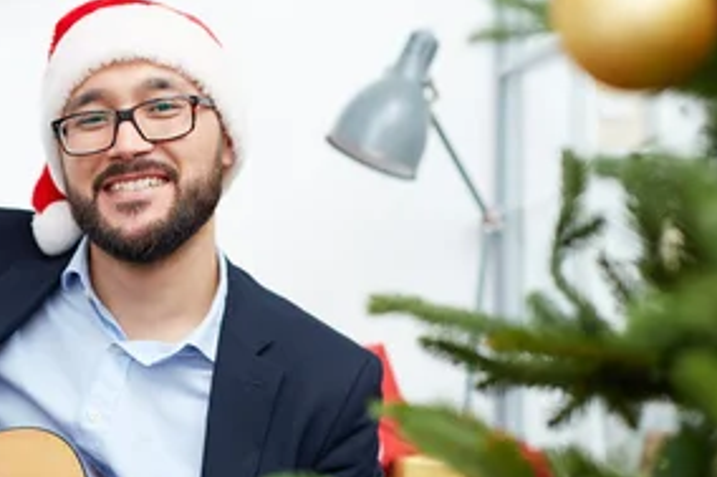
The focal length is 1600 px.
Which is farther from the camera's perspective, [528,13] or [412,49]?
[412,49]

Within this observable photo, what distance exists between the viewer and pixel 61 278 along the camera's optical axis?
6.71 ft

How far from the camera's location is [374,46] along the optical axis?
9.57ft

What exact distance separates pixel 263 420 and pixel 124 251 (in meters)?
0.29

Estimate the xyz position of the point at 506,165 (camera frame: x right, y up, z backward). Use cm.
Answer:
(27, 13, -292)

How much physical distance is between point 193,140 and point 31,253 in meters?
0.28

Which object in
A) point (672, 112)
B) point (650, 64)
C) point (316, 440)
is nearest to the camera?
point (650, 64)

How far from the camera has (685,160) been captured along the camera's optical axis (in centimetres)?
75

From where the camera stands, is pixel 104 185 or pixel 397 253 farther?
pixel 397 253

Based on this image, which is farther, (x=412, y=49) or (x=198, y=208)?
(x=412, y=49)

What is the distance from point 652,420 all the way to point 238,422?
694 mm

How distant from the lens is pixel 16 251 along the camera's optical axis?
6.88 ft

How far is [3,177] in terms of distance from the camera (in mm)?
2749

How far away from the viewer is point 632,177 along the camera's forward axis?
0.84m

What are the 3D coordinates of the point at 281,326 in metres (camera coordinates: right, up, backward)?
(-0.09, -0.11, -1.96)

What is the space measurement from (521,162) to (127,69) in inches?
41.2

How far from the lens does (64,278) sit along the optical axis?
2047 mm

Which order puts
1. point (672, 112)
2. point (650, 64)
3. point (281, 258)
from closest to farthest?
point (650, 64) < point (672, 112) < point (281, 258)

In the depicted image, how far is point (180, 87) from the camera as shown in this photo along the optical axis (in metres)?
2.05

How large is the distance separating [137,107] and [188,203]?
142 millimetres

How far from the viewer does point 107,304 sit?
79.6 inches

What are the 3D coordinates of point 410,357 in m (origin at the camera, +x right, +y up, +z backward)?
(0.09, -0.21, -2.79)

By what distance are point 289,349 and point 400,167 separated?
0.66 m
